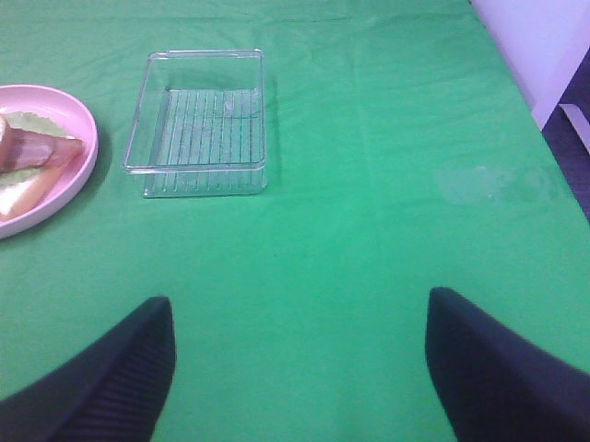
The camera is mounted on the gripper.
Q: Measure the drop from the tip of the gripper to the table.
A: 24.1 cm
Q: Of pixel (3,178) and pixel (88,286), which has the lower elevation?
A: pixel (88,286)
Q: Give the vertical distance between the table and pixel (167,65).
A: 2.5 cm
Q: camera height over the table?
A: 35.4 cm
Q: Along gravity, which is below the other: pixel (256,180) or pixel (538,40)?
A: pixel (256,180)
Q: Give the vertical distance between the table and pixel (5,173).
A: 2.7 cm
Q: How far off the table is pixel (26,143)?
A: 3.2 cm
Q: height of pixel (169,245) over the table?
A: 0.0 cm
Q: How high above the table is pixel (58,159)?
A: 2.9 cm
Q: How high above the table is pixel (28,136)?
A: 3.1 cm
